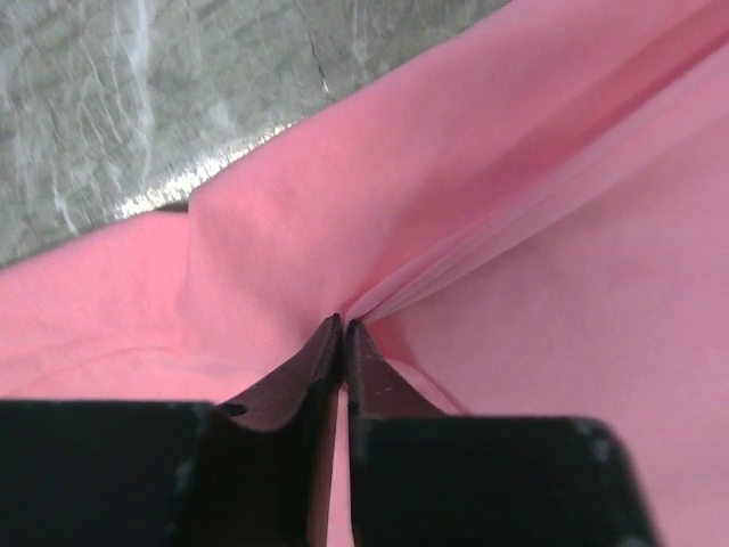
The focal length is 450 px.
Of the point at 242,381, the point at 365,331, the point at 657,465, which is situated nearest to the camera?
the point at 365,331

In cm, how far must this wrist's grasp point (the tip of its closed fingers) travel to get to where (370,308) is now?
2.1

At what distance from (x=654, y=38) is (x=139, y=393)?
9.10 inches

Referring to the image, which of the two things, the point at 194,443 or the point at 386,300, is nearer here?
the point at 194,443

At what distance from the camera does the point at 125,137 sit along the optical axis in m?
0.160

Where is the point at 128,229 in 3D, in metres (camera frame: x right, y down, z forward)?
(-0.088, -0.018, 0.167)

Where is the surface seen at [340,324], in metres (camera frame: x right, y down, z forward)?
(-0.007, 0.015, 0.139)

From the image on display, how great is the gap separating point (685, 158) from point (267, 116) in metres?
0.151

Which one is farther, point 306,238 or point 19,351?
point 19,351

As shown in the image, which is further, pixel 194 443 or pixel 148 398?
pixel 148 398

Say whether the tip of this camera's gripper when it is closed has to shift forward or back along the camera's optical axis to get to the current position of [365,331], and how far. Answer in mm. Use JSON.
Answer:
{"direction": "back", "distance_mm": 19}

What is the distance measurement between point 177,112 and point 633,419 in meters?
0.222

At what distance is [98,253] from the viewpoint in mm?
170

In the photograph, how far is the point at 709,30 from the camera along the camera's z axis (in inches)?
5.77

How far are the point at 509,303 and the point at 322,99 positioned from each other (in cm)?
10.4

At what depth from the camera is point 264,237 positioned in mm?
160

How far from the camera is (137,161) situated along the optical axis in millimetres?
162

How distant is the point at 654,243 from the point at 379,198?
0.106 m

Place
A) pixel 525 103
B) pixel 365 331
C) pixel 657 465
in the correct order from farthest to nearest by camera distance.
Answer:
pixel 657 465
pixel 525 103
pixel 365 331

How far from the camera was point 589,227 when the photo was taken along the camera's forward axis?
166mm

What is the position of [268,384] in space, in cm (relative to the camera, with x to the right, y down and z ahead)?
(-1.9, 2.2, 9.0)

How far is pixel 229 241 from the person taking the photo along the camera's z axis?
0.160 meters

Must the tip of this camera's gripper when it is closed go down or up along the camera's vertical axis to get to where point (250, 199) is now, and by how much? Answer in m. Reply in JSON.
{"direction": "up", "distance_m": 0.045}

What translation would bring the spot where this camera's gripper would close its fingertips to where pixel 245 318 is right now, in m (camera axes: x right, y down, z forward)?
(-0.037, -0.002, 0.015)

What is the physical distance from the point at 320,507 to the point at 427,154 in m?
0.116

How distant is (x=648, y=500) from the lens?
20.3cm

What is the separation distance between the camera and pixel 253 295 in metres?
0.163
